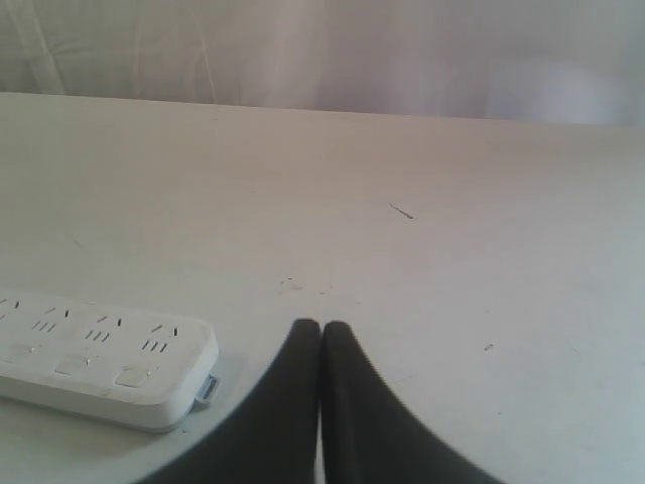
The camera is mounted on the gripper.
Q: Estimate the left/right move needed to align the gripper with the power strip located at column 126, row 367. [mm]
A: 112 left
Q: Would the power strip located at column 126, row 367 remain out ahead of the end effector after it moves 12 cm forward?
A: Yes.
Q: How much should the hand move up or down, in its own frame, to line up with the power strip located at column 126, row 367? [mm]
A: 113 down
